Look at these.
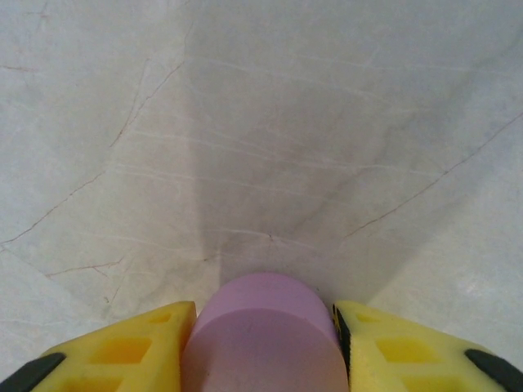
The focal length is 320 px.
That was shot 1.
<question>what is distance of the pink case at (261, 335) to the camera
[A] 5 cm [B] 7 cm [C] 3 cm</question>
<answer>[B]</answer>
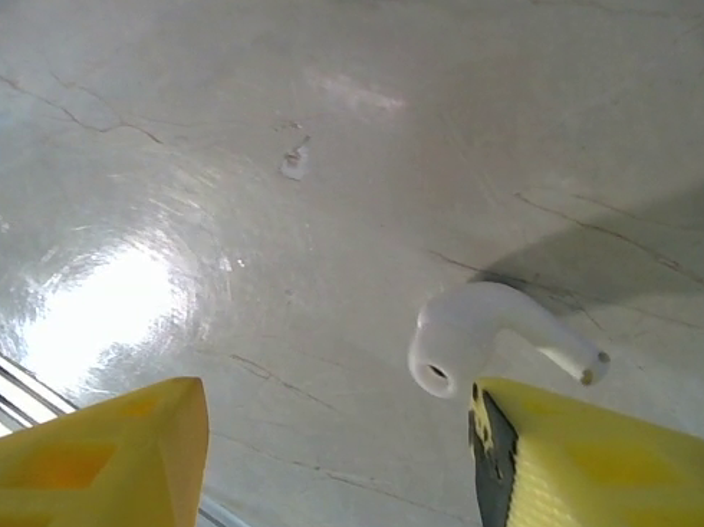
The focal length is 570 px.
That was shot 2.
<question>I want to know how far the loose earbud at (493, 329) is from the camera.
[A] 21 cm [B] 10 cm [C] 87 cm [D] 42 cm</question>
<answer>[B]</answer>
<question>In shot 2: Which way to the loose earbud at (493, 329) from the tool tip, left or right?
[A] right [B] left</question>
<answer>[A]</answer>
